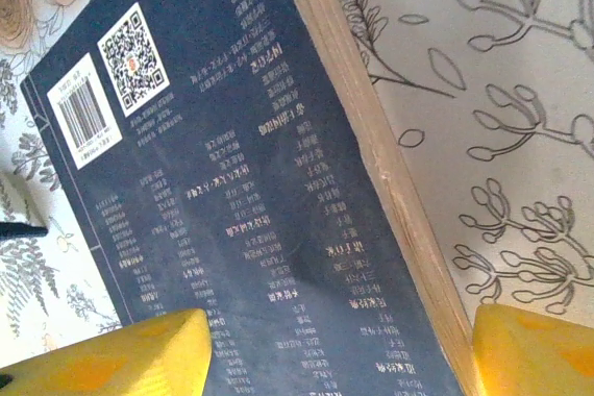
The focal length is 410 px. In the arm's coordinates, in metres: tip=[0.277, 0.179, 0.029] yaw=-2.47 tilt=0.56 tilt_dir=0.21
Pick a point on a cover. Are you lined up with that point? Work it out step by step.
Cover: at (282, 234)
Spot straight below the gripper: (353, 312)
Gap right in the image ~ -0.020 m
Gap up in the image ~ 0.017 m
Image right, in the arm's axes = (cos(yaw), sin(yaw)) = (cos(-2.47), sin(-2.47)) = (-0.783, -0.622)
Image up, in the arm's axes = (-sin(yaw), cos(yaw)) = (0.622, -0.783)
Move = gap right * image right + gap up * image up = -0.020 * (-0.783, -0.622) + 0.017 * (0.622, -0.783) = (0.026, -0.001) m
Target = tip + move = (0.277, 0.179) + (0.026, -0.001) = (0.303, 0.178) m
Length of the move = sqrt(0.026**2 + (-0.001)**2) = 0.026 m
Lined up (within 0.02 m)? 0.026 >= 0.02, so no
